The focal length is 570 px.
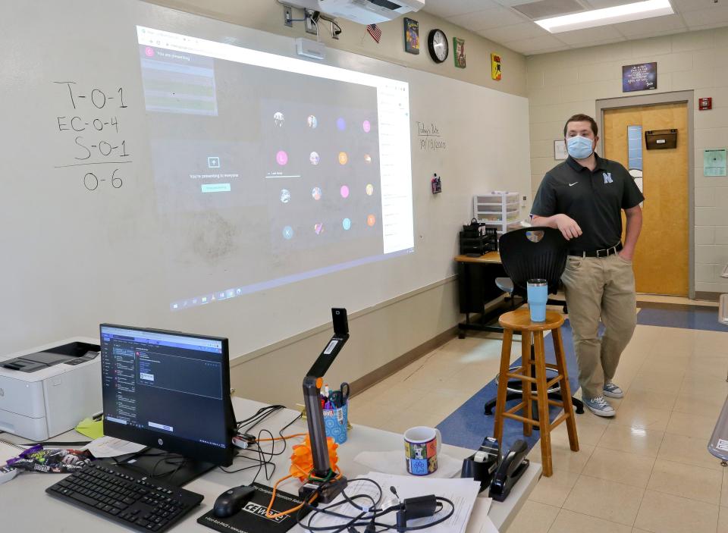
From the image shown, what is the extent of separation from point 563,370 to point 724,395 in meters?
1.46

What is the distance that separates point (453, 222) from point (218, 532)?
413cm

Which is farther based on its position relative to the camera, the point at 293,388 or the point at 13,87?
the point at 293,388

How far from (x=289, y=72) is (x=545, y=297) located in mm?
1895

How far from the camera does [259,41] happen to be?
3.08 m

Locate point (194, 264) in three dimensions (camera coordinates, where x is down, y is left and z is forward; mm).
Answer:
(-7, 828, 2789)

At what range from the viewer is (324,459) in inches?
58.7

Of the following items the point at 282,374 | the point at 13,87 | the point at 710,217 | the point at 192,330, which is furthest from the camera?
the point at 710,217

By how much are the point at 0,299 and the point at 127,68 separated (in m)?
1.09

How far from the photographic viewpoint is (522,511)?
2.54m

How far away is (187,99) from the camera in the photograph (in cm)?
273

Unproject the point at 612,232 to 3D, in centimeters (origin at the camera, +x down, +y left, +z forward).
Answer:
(-19, -142, 326)

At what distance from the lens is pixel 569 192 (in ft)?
10.6

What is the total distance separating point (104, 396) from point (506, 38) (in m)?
5.37

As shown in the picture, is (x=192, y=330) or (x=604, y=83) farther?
(x=604, y=83)

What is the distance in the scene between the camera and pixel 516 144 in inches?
254

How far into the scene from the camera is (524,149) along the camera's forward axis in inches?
263

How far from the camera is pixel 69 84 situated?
227 cm

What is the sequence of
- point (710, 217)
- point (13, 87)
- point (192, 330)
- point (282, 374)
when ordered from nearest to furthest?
point (13, 87)
point (192, 330)
point (282, 374)
point (710, 217)

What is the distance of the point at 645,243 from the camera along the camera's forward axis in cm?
642

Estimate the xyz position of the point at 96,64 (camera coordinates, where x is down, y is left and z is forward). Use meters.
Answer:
(-0.83, 1.10, 2.36)

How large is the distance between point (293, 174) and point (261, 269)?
60 cm
